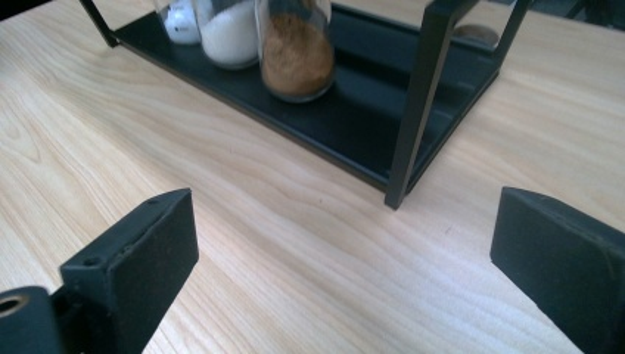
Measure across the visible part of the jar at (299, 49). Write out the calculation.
True size ~ 6.1 cm
Opposite edges: (259, 52), (332, 48)
Size in the image = sqrt((332 - 259)**2 + (52 - 48)**2) = 73 px
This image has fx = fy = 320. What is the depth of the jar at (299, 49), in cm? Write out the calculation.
Distance = focal length * true size / size in the image = 320 * 6.1 / 73 = 26.7 cm
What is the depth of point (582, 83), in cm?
28.4
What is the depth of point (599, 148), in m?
0.236
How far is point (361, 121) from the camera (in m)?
0.261
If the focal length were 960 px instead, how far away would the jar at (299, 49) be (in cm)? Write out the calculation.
Distance = focal length * true size / size in the image = 960 * 6.1 / 73 = 80.2 cm
